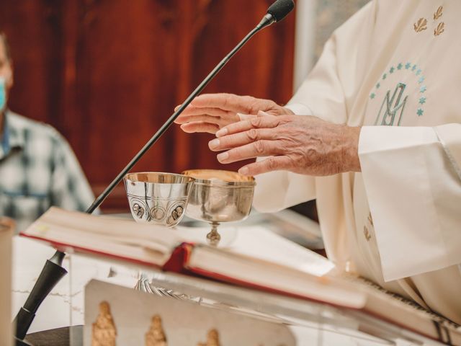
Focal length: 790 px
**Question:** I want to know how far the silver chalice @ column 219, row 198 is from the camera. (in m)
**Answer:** Close to 1.185 m.

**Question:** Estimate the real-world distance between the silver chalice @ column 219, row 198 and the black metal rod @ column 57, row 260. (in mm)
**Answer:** About 284 mm, straight-line.

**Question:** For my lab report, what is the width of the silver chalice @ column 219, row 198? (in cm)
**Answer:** The silver chalice @ column 219, row 198: about 11.5 cm.

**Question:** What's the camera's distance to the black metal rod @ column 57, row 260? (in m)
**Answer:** It's about 0.998 m away.

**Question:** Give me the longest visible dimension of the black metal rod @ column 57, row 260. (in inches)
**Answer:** around 19.8 in

